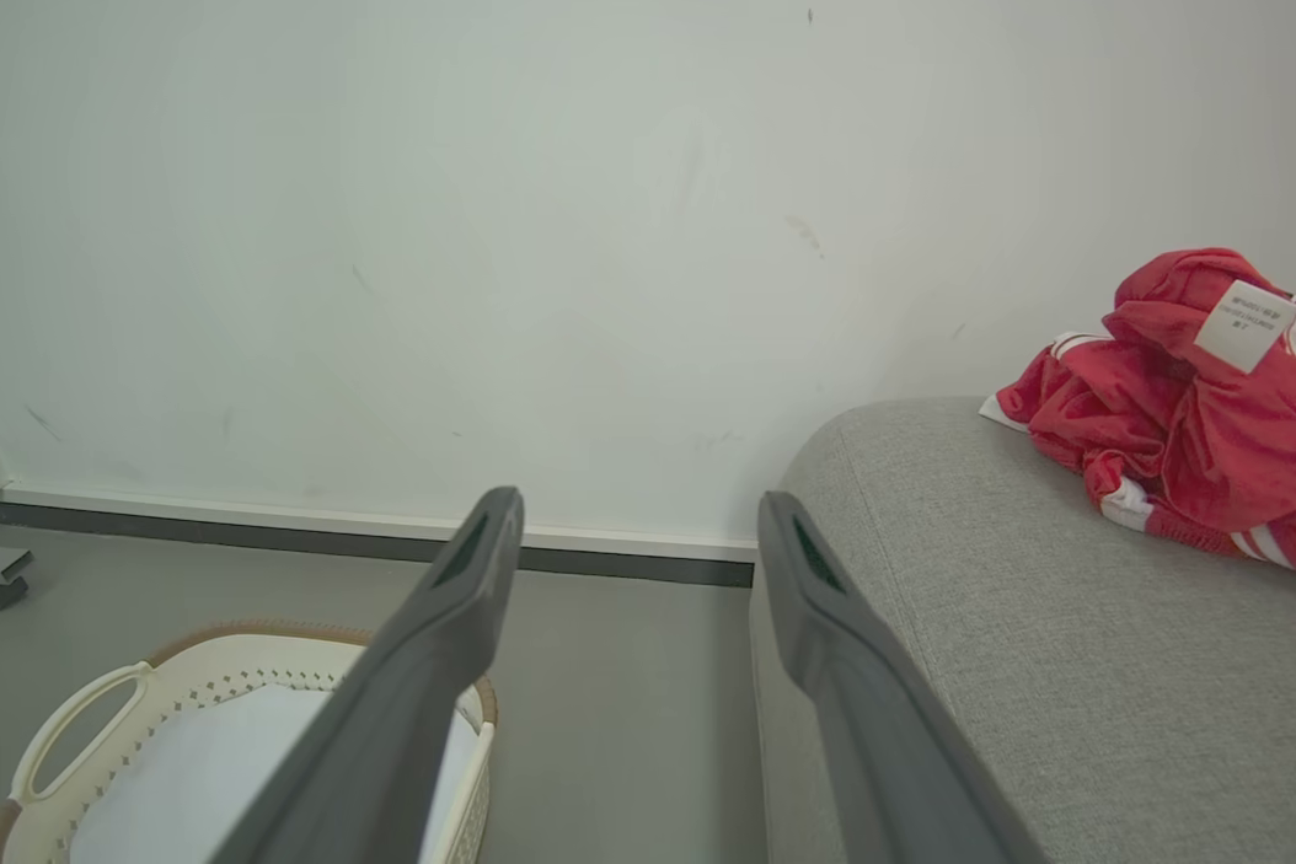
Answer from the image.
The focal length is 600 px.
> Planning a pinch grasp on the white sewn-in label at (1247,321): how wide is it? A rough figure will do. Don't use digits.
one inch
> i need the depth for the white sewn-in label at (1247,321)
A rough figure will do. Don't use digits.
nine inches
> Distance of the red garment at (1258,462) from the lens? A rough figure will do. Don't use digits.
nine inches
